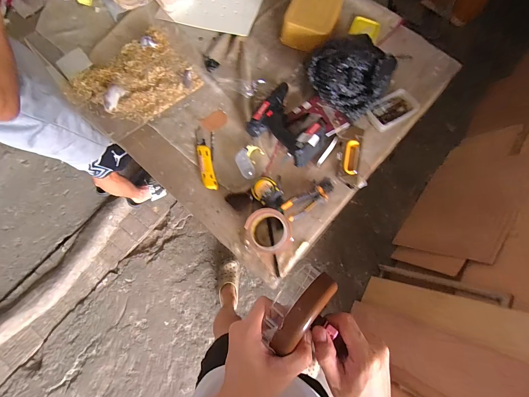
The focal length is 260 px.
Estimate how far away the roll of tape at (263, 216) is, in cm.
62.6
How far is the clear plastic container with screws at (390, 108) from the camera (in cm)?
74.8
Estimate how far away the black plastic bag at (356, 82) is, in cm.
73.8
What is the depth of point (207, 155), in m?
0.695
